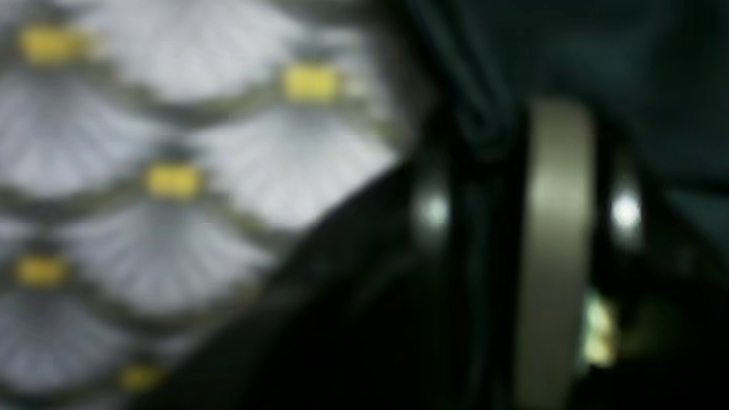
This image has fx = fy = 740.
Q1. is the surface at (47, 26) closer than 30 centimeters to the camera
Format: JSON
A1. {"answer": true}

Q2. Tell me how much more distant the surface at (86, 376) is than the surface at (286, 159). (Unit: cm) Format: JSON
A2. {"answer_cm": 2}

Q3. Tell me the distance from the camera to the surface at (130, 286). (Unit: cm) Format: JSON
A3. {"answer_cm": 14}

Q4. Report the depth value at the surface at (136, 227). (Unit: cm) Format: JSON
A4. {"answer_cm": 13}

